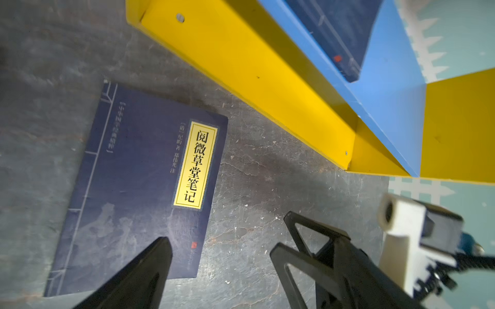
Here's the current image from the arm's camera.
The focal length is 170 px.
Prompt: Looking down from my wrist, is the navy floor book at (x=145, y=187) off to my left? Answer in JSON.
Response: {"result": true}

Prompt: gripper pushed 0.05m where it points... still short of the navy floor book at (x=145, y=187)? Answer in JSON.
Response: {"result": true}

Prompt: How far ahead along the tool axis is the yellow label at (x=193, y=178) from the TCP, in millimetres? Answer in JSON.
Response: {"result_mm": 113}

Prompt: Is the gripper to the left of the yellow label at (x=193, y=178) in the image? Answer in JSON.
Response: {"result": false}

